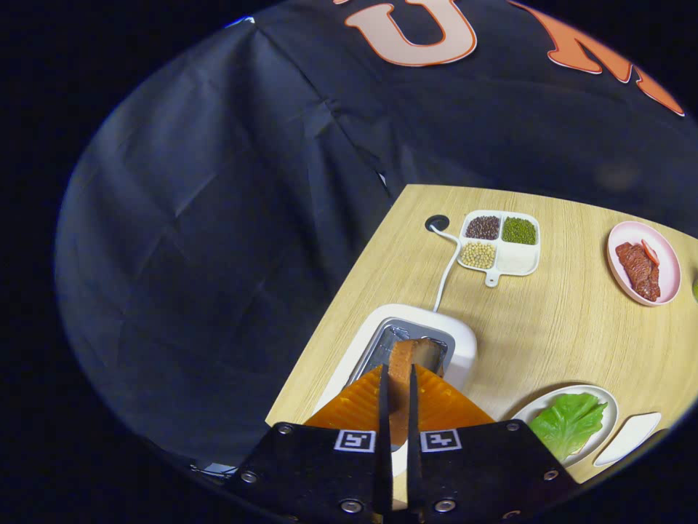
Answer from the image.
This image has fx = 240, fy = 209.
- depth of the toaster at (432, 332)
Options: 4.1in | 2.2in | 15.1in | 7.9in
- 7.9in
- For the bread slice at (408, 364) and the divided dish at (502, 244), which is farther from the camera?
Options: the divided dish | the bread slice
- the divided dish
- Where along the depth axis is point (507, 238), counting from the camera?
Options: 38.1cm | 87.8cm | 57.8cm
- 38.1cm
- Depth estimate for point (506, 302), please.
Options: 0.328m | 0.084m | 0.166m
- 0.328m
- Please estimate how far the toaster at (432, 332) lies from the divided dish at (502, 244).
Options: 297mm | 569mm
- 297mm
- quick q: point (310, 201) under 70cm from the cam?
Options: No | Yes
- No
